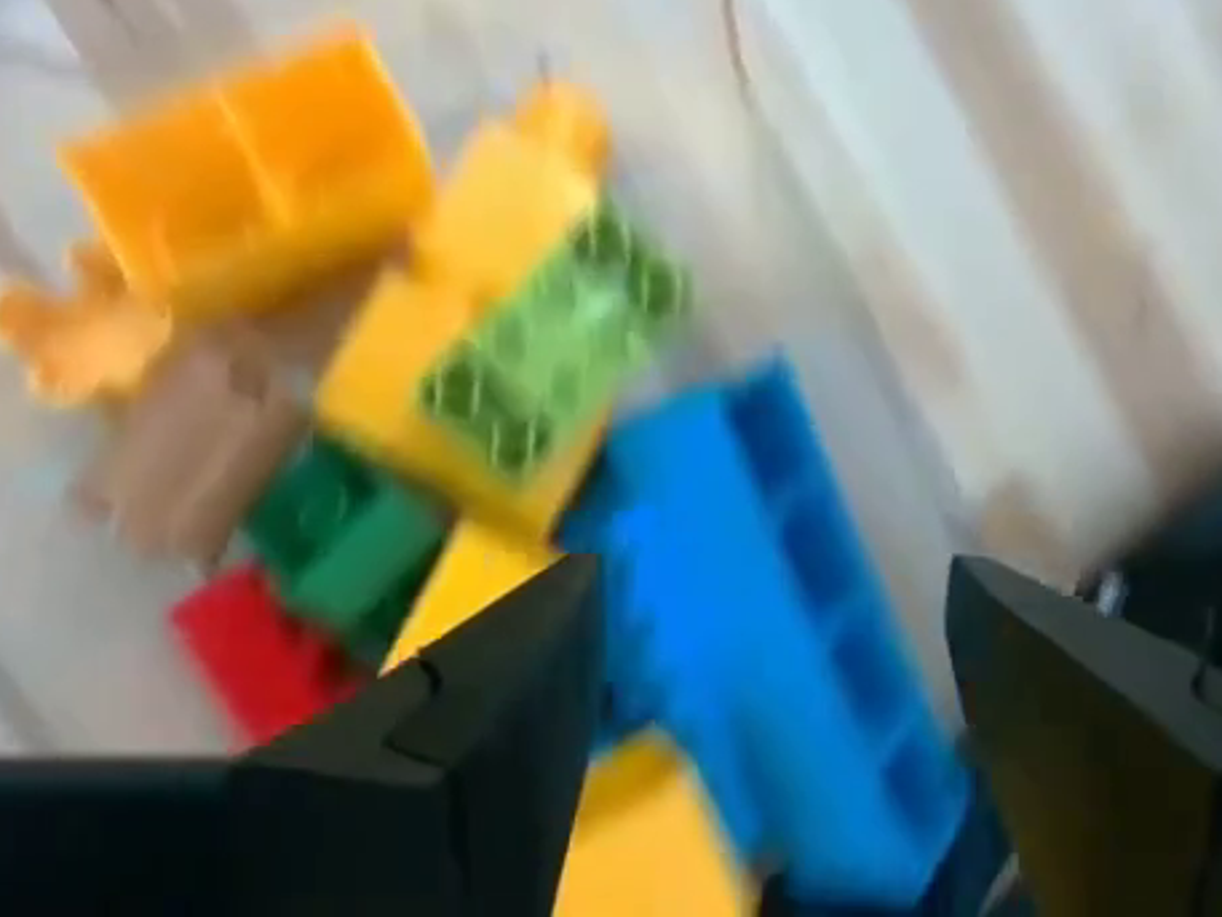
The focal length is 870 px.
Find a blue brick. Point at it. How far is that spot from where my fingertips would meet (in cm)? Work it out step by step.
Where the fingertips would meet: pixel (779, 590), depth ≈ 10.9 cm
Blue brick: pixel (760, 659), depth ≈ 20.2 cm
Ahead = object depth - fingertip depth = 20.2 - 10.9 = 9.3 cm
Right of the fingertips ≈ 0.5 cm
Down from the fingertips ≈ 3.2 cm
Straight-line distance = √(ahead² + right² + down²) = √(9.3² + 0.5² + 3.2²) = 9.8 cm
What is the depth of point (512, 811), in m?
0.070
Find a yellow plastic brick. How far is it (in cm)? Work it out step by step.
Position in the image: (255, 183)
Edge pixels: (114, 250), (409, 117)
Size in pixels = √((409 - 114)² + (250 - 117)²) = 324 px
Real size ≈ 6.4 cm
Depth = focal length · real size / size in pixels = 870 · 6.4 / 324 = 17.2 cm
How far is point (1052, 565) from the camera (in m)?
0.293
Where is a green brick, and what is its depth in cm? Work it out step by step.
Position in the image: (528, 378)
Edge pixels: (464, 437), (657, 252)
Size in pixels = √((657 - 464)² + (437 - 252)²) = 267 px
Real size ≈ 6.1 cm
Depth = focal length · real size / size in pixels = 870 · 6.1 / 267 = 19.9 cm
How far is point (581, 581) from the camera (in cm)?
9.5
